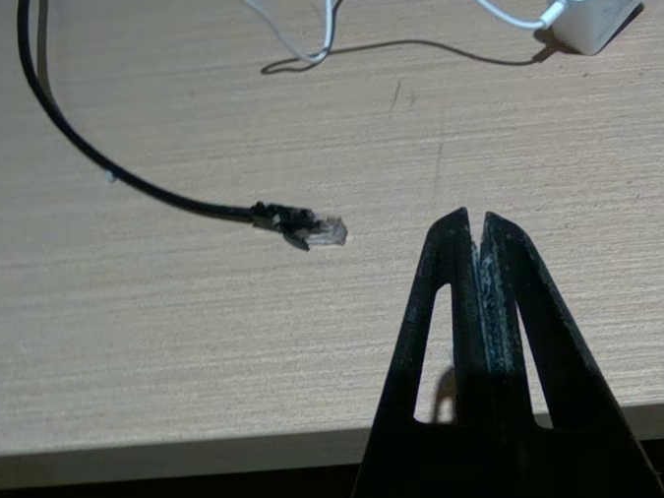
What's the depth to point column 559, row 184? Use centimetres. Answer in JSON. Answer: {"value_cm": 26.9}
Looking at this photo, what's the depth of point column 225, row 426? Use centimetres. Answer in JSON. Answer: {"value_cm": 23.4}
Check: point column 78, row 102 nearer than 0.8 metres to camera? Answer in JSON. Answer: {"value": true}
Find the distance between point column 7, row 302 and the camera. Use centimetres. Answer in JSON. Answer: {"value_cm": 29.0}
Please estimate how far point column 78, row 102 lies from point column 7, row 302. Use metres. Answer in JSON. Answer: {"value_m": 0.129}
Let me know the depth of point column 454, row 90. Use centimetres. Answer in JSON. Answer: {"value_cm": 31.7}
